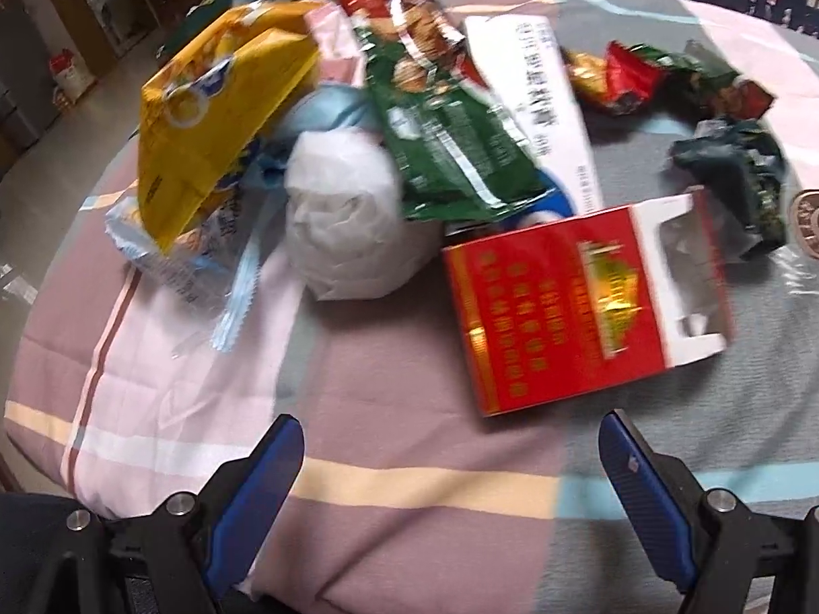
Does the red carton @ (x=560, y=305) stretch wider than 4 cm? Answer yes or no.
Yes
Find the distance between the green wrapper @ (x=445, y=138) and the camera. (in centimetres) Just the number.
13.6
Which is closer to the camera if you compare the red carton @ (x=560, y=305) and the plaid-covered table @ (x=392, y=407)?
red carton
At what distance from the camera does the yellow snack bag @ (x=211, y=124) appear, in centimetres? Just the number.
13.2
